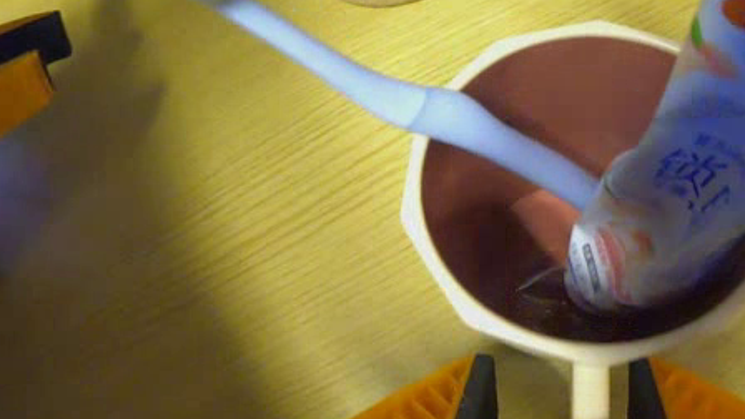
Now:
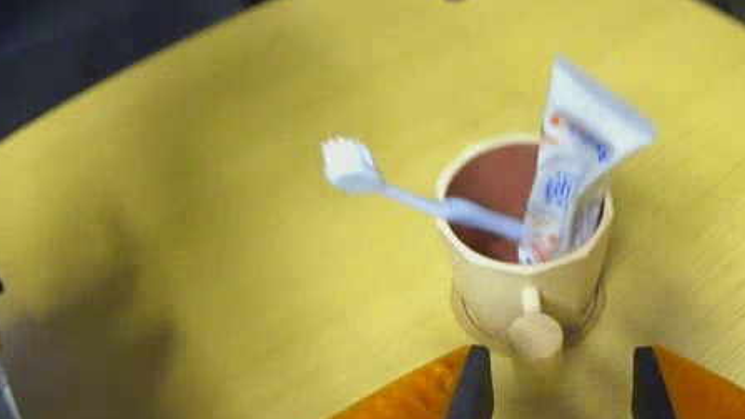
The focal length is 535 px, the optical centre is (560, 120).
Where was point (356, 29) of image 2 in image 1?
out of view
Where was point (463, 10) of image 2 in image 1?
out of view
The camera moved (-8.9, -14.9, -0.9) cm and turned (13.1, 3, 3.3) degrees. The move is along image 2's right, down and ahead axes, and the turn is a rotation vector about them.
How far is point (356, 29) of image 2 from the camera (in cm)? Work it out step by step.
Same point in image 1: out of view, so can't triangulate
Depth: about 50.8 cm
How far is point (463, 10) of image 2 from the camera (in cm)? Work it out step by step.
Same point in image 1: out of view, so can't triangulate
Depth: about 52.0 cm
